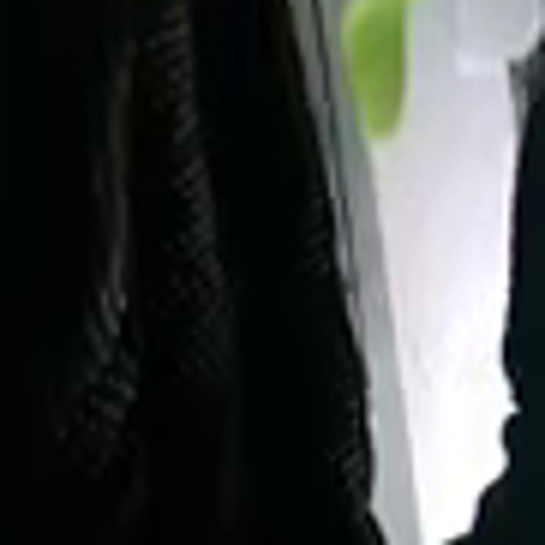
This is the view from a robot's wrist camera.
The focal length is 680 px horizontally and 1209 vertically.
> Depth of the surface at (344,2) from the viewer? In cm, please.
283.1 centimetres.
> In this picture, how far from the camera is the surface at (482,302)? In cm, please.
303.7 centimetres.
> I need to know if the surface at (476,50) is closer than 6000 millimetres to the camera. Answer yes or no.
Yes.
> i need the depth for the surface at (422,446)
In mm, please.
2955 millimetres.
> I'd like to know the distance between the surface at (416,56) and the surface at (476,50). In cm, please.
66.0 centimetres.
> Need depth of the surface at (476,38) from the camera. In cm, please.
230.6 centimetres.
